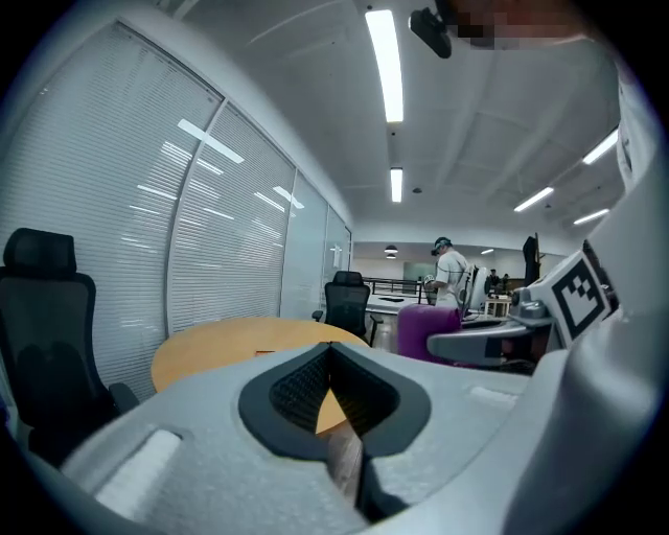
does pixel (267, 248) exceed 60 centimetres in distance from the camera Yes.
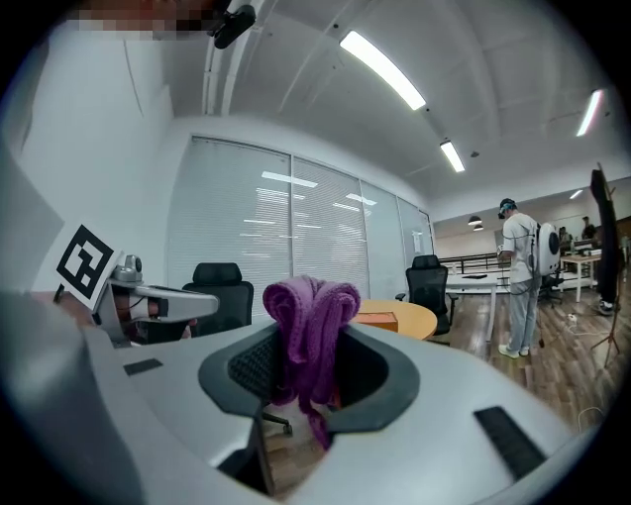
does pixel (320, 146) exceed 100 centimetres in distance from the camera Yes.
